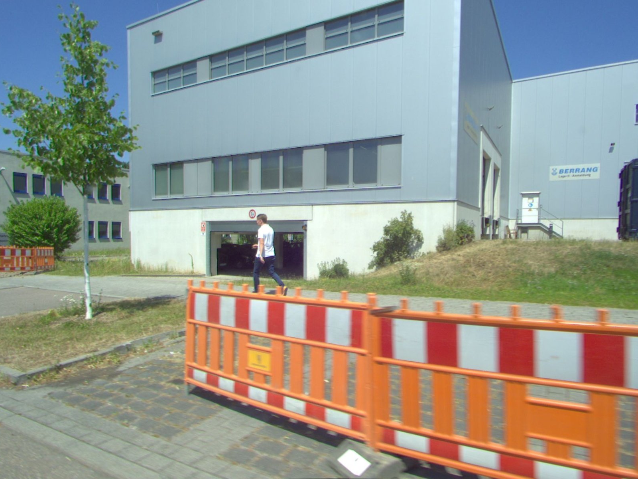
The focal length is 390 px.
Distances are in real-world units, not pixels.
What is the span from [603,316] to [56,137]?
946 cm

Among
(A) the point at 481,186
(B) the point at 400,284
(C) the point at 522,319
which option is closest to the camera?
(C) the point at 522,319

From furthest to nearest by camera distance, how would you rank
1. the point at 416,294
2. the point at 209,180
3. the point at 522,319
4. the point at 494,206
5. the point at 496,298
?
the point at 494,206 > the point at 209,180 > the point at 416,294 > the point at 496,298 > the point at 522,319

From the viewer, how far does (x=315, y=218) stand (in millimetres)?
16331

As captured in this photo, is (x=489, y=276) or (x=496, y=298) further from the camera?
(x=489, y=276)

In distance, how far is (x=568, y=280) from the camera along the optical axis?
29.6 ft

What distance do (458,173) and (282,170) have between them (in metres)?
7.58

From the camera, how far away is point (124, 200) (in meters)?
38.1

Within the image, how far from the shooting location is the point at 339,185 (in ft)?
52.1

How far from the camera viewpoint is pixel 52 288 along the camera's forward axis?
39.1ft

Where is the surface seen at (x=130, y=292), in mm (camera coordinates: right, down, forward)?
(-5133, 1386, 10872)

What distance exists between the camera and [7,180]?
30.3 m

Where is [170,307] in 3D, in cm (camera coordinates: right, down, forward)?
(-303, 134, 814)

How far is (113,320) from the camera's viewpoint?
22.9ft

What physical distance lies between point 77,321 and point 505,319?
7.02 meters

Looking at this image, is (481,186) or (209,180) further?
(209,180)

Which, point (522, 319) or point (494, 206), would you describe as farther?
point (494, 206)

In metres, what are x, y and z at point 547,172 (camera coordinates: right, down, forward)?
(16.46, -4.64, 27.61)

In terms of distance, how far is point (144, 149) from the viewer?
297 inches

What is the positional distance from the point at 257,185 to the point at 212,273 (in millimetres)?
5101

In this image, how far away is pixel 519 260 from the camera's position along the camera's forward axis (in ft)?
35.4

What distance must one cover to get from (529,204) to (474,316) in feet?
83.9

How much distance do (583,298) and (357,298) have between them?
4.54 m
